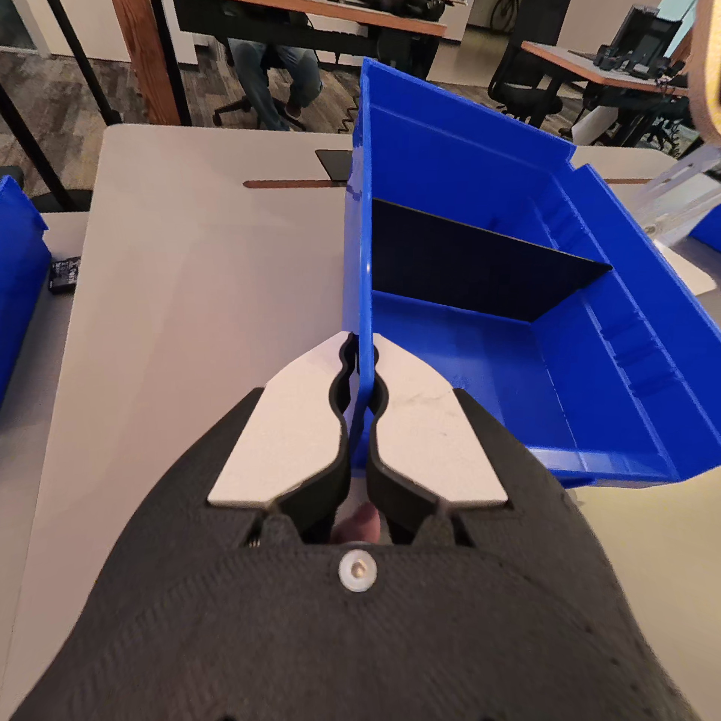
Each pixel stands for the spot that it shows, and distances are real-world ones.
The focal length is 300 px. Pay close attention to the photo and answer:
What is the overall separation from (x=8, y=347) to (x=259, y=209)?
29.4 cm

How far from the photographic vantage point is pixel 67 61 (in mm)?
2507

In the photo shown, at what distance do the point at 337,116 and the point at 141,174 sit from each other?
3.174m

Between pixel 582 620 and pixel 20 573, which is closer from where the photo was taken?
pixel 582 620

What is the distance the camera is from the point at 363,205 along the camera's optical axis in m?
0.142

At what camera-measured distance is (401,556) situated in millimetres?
51

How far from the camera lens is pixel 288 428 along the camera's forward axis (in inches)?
3.15

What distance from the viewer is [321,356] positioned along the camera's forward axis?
0.108 meters

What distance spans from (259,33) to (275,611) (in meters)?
1.741

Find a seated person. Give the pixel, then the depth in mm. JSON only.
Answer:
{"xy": [252, 71], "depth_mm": 1727}

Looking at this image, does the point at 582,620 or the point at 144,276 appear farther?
the point at 144,276

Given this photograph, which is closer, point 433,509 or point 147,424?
point 433,509

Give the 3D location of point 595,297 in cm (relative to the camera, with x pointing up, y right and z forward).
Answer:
(4.9, 18.1, 23.3)

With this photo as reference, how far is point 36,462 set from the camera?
26.8cm

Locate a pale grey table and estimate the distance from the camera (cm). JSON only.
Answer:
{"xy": [195, 273], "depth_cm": 27.5}

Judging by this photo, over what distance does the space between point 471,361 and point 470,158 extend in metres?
0.190

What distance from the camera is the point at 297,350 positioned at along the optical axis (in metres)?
0.245

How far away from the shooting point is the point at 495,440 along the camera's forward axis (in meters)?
0.077

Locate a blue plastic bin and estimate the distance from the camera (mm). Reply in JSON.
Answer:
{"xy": [507, 370], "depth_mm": 244}

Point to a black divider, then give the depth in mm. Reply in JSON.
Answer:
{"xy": [468, 265], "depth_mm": 223}

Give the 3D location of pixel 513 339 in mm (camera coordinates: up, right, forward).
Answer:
(19, 134, 265)
